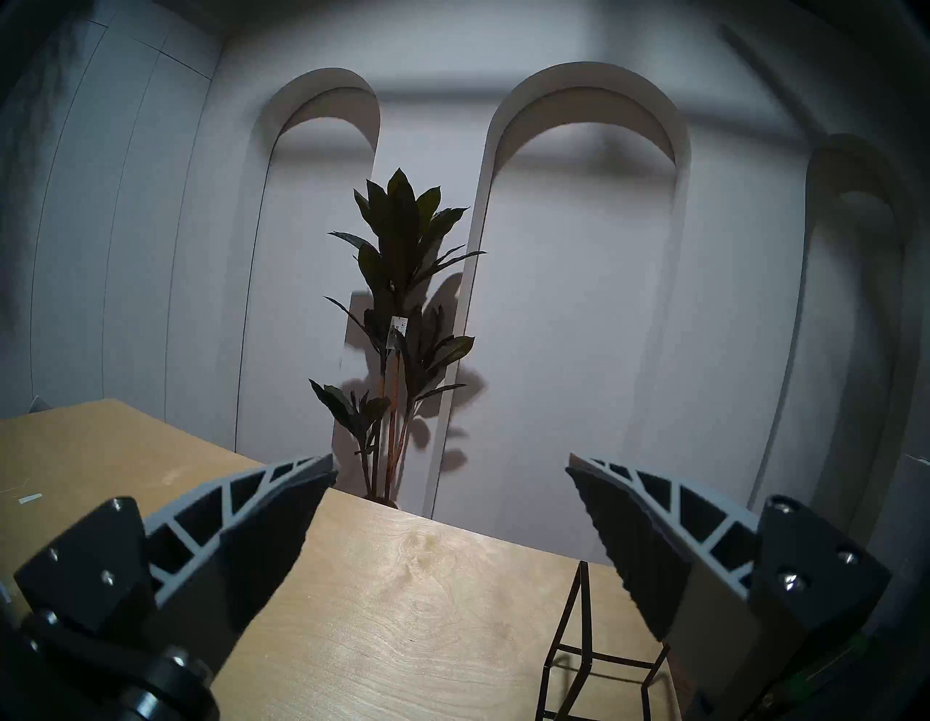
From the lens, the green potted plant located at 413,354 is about 1397 millimetres away.
